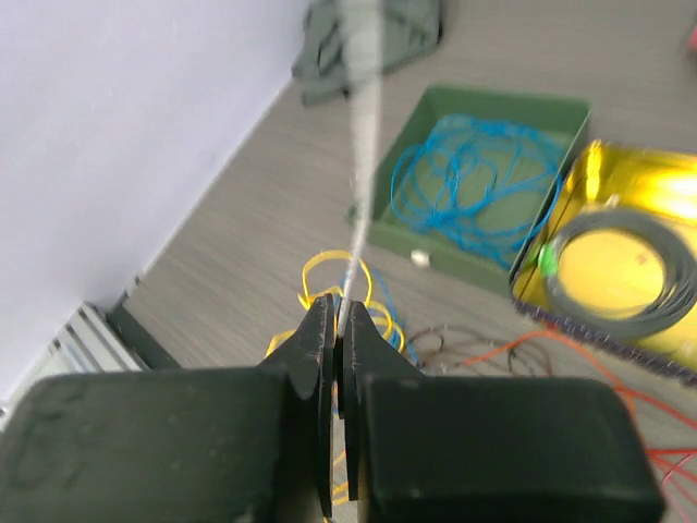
The spot at <231, 315> closer than 9 inches to the lens?
(A) Yes
(B) No
(B)

Tell me if the spot at <606, 187> is beyond 20 inches from the camera.
(A) Yes
(B) No
(B)

Depth to the spot at <595, 137>, please.
(A) 17.4 inches
(B) 35.9 inches
(C) 8.4 inches
(A)

What's the range from the camera to the spot at <527, 316>?
(A) 4.7 inches
(B) 8.3 inches
(C) 14.5 inches
(D) 25.3 inches
(C)

Is the spot at <9, 280> more than 56 inches from where the picture was taken?
(A) Yes
(B) No
(B)

Find the depth of the spot at <205, 89>.
(A) 43.5 inches
(B) 26.9 inches
(C) 70.1 inches
(D) 16.7 inches
(B)

Estimate the distance between the camera and the spot at <149, 190>.
(A) 6.6 inches
(B) 13.3 inches
(C) 3.2 inches
(D) 26.9 inches
(D)

